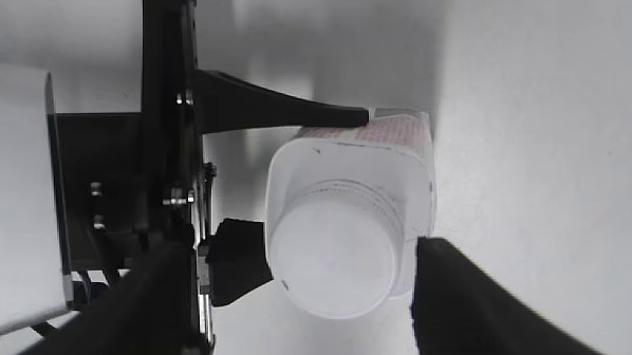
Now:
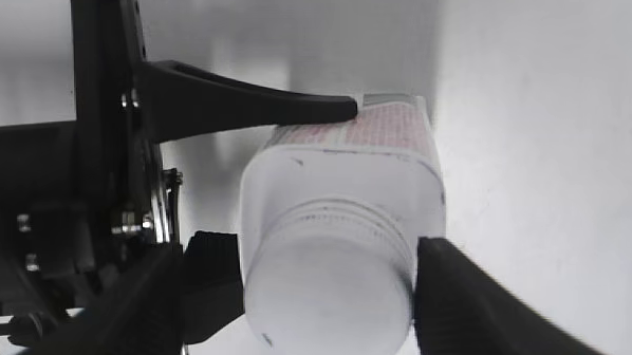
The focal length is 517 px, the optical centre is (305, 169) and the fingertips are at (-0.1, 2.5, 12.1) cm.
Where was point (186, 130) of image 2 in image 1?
[229, 120]
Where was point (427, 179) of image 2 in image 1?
[419, 170]
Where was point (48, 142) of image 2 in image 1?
[117, 127]
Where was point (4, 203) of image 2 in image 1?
[81, 172]
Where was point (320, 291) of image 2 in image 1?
[328, 246]
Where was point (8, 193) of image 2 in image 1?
[85, 165]
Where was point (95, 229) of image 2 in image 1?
[150, 199]
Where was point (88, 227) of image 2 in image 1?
[146, 196]
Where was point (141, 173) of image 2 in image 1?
[187, 157]
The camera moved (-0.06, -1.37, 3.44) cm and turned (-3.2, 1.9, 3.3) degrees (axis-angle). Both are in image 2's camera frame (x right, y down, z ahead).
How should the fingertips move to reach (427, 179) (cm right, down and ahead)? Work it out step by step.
In image 1: (419, 170)
Lens distortion: small
Corrected for the turn = (419, 170) rotated by (3.2, -1.9, -3.3) degrees = (400, 135)
Shift in y = 135 - 179 = -44 px
Pixels from centre = 135 - 169 = -34 px
Depth = (focal length * move down - pixels from centre * move ahead) / shift = (517 * (-1.37) - (-34) * 3.44) / (-44) = (-708.29 - (-116.96)) / (-44) = -591.33 / (-44) = 13.4 cm
Right of the camera = (x - centre x) * depth / focal length = (427 - 305) * 13.4 / 517 = 3.2 cm
Down from the camera = (y - centre y) * depth / focal length = (179 - 169) * 13.4 / 517 = 0.3 cm
From the fingertips = (right, down, depth) - fingertips = (3.2, 0.3, 13.4) - (-0.1, 2.5, 12.1) = (3.3, -2.2, 1.3) cm
Between the fingers? no
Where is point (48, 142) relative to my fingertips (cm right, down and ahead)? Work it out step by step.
In image 1: (117, 127)
Lens distortion: small
Corrected for the turn = (117, 127) rotated by (3.2, -1.9, -3.3) degrees = (93, 109)
Shift in x = 93 - 48 = 45 px
Pixels from centre = 93 - 305 = -212 px
Depth = (focal length * move right - pixels from centre * move ahead) / shift = (517 * (-0.06) - (-212) * 3.44) / 45 = (-31.02 - (-729.28)) / 45 = 698.26 / 45 = 15.5 cm
Right of the camera = (x - centre x) * depth / focal length = (48 - 305) * 15.5 / 517 = -7.7 cm
Down from the camera = (y - centre y) * depth / focal length = (142 - 169) * 15.5 / 517 = -0.8 cm
From the fingertips = (right, down, depth) - fingertips = (-7.7, -0.8, 15.5) - (-0.1, 2.5, 12.1) = (-7.6, -3.3, 3.4) cm
Between the fingers? no
